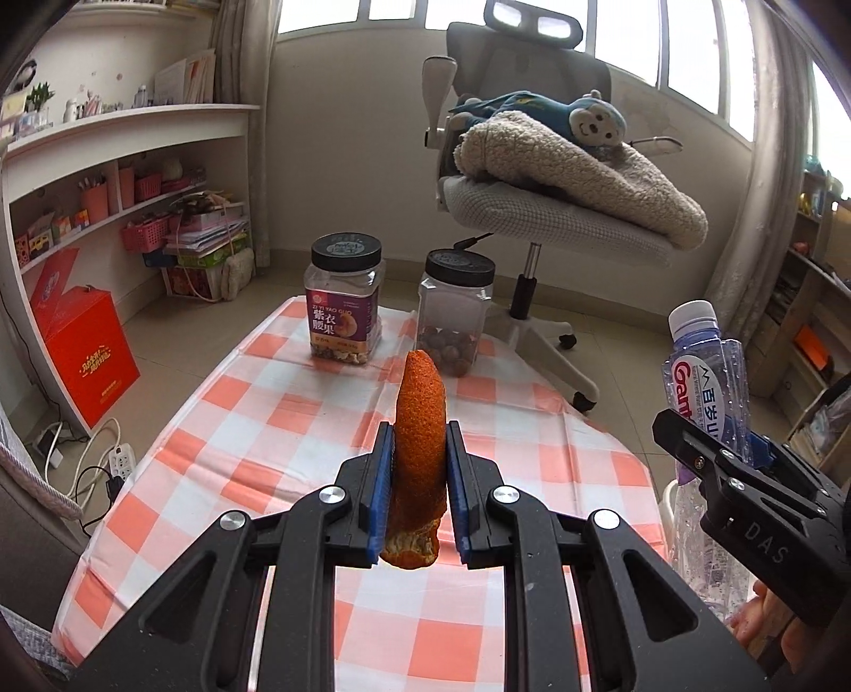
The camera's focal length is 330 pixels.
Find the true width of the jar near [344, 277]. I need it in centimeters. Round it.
Looks like 10 cm.
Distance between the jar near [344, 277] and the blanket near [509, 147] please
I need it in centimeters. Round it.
Close to 32 cm.
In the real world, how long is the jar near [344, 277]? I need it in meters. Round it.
I make the jar near [344, 277] about 0.18 m.
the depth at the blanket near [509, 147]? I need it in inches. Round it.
Estimated at 16 in.
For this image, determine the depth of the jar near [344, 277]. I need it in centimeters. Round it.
The jar near [344, 277] sits about 39 cm away.
